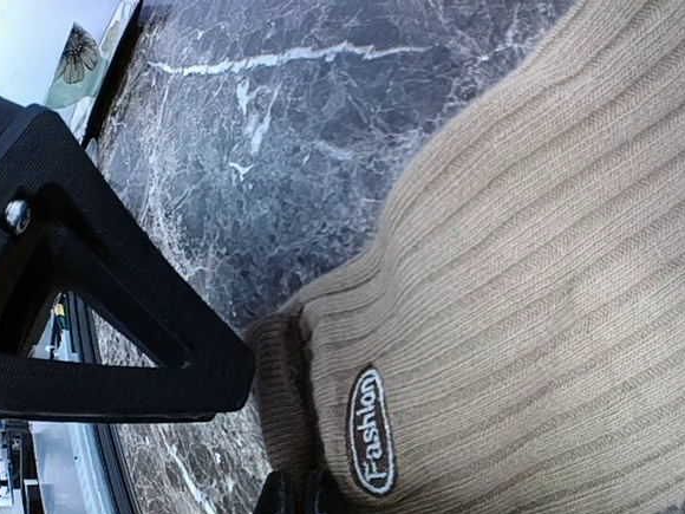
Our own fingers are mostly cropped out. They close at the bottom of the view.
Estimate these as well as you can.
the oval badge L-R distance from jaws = right: 1.5 centimeters
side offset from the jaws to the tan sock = right: 3.3 centimeters
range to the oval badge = 8.1 centimeters
